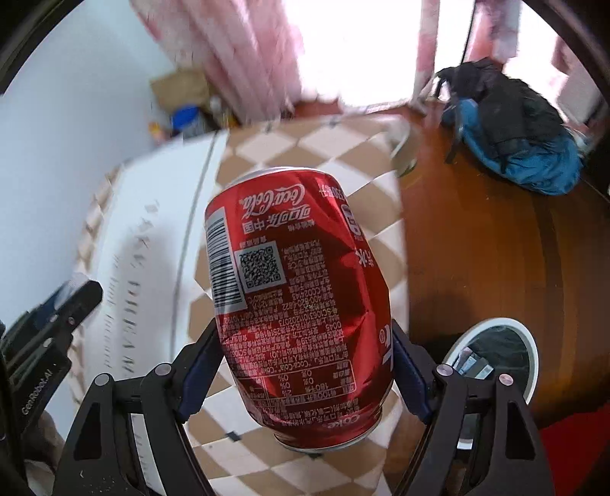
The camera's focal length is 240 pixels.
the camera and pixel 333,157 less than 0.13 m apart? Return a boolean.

false

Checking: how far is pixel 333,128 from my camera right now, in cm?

Roughly 24.8 cm from the viewpoint.

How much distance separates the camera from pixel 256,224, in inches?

Its depth is about 3.3 in.

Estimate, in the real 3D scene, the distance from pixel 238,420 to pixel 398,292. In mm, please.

Just about 194 mm.

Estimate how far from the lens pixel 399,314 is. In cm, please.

That's 18.8 cm.

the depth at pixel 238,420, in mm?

Maybe 183 mm.

